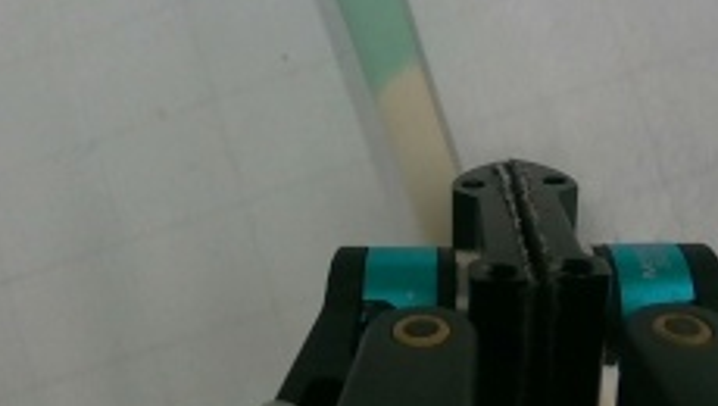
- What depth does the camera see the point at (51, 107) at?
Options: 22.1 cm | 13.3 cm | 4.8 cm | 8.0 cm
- 13.3 cm
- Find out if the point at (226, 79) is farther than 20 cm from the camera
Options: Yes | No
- No
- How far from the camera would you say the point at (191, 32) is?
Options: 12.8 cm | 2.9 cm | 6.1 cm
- 12.8 cm
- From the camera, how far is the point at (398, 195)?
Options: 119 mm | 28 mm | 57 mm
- 119 mm
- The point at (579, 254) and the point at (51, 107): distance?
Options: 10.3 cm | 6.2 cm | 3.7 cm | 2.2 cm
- 10.3 cm
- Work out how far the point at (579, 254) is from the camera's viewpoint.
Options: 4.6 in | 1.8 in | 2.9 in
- 2.9 in
